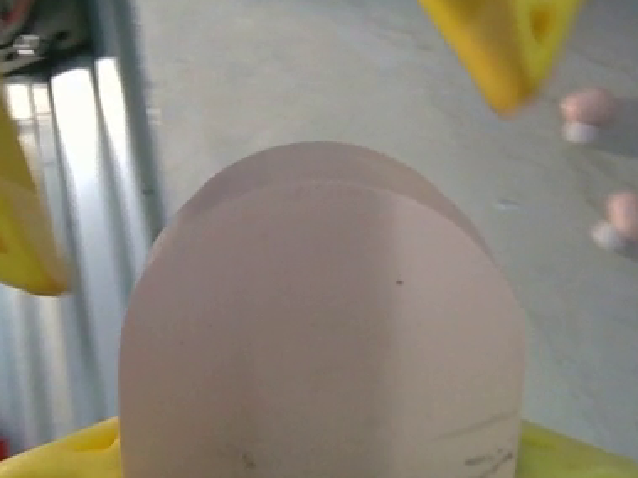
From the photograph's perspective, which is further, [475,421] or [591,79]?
[591,79]

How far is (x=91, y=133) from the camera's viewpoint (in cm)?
36.9

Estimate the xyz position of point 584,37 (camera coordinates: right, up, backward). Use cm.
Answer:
(12.6, 9.5, -31.0)

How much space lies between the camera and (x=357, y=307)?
6.0 cm

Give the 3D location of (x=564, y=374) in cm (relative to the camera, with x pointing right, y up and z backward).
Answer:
(10.5, -5.8, -28.9)

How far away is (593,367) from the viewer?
287 mm

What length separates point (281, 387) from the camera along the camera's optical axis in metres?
0.061

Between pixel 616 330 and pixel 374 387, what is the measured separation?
10.15 inches

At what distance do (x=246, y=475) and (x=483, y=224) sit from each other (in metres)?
0.260

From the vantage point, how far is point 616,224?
284 millimetres

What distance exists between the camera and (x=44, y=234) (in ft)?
0.346

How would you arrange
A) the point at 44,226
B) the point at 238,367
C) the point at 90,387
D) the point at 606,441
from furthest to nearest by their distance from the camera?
the point at 90,387 > the point at 606,441 > the point at 44,226 > the point at 238,367

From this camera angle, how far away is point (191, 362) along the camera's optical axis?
61 mm

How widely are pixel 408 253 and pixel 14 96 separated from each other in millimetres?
388

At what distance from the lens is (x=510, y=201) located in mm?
306

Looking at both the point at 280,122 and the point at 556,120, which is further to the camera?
the point at 280,122

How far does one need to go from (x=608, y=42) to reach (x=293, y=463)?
0.994 feet

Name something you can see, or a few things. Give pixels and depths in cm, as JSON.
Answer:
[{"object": "pink case", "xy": [317, 369], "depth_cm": 6.0}]
